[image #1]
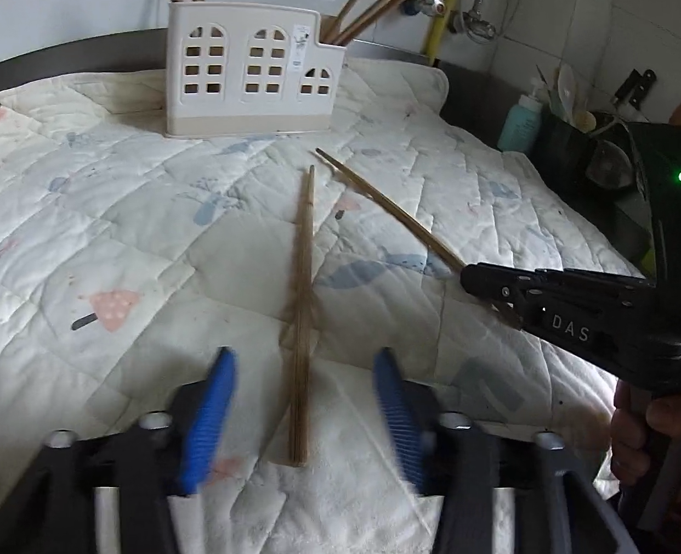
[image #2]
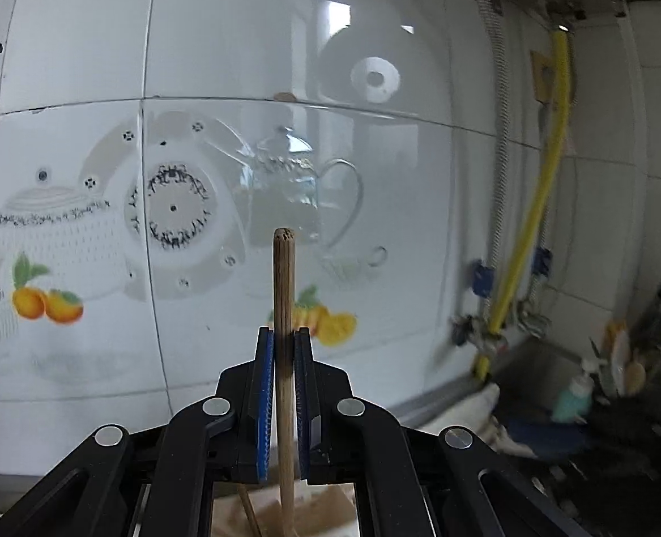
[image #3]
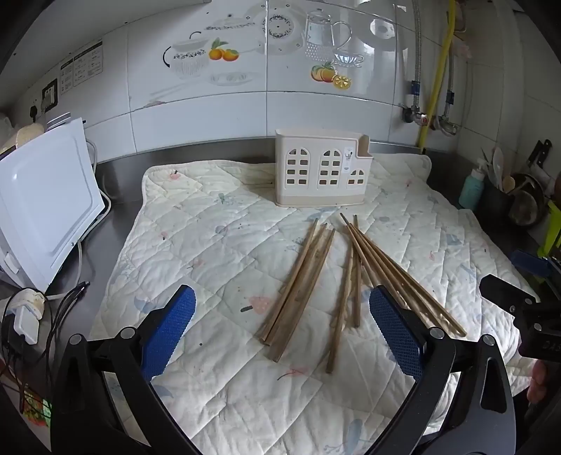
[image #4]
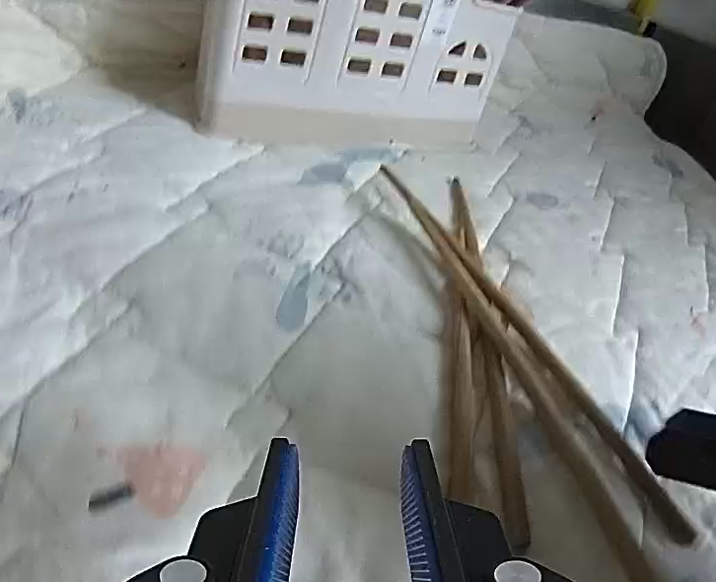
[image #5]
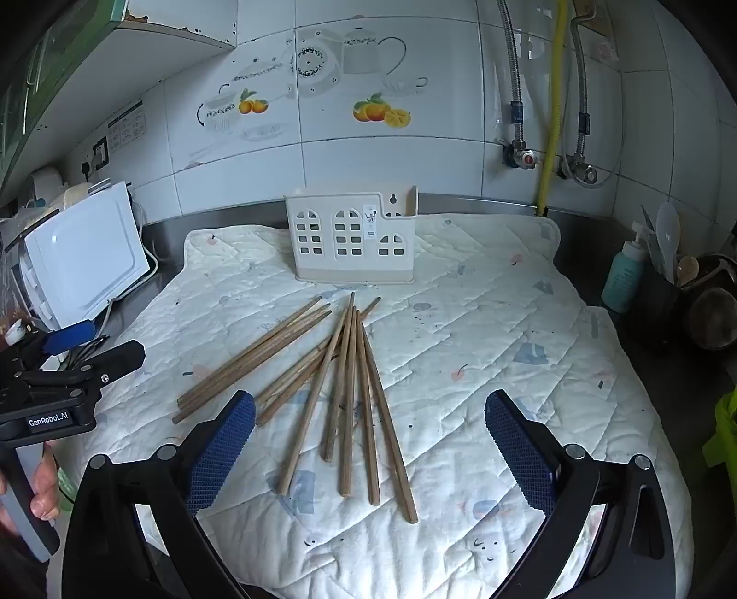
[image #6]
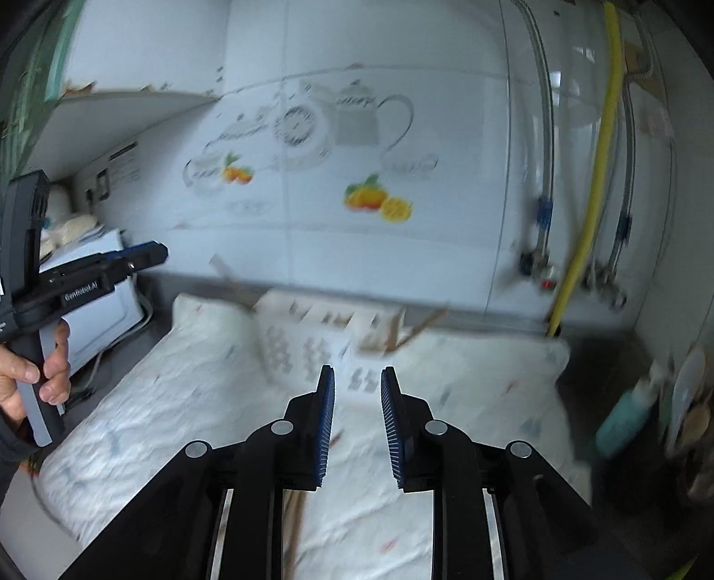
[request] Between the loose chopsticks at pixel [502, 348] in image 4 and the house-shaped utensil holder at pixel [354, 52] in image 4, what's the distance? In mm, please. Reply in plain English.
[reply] Straight line: 192 millimeters.
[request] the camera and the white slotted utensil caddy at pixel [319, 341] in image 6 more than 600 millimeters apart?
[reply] No
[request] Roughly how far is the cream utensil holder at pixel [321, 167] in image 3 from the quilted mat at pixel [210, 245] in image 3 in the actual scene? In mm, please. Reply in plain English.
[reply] Best guess: 236 millimeters.
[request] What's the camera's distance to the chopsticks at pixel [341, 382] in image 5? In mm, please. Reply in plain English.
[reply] Somewhere near 268 millimeters.
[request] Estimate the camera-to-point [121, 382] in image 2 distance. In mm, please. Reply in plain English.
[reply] I'd say 257 millimeters.
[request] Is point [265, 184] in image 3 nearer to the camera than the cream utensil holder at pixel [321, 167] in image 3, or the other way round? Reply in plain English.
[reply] The cream utensil holder at pixel [321, 167] in image 3 is closer.
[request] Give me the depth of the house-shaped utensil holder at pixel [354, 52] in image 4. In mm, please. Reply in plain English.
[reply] Roughly 332 millimeters.
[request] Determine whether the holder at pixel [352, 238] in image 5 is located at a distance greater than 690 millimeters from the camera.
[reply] No
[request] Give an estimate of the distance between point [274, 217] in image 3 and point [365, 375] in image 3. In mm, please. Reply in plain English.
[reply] Around 295 millimeters, point to point.
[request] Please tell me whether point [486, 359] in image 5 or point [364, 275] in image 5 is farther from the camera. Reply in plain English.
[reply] That would be point [364, 275] in image 5.
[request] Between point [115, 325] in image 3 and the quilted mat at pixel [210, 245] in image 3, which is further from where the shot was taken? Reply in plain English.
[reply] I'd go with the quilted mat at pixel [210, 245] in image 3.
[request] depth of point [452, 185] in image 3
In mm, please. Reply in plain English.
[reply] That's 571 millimeters.
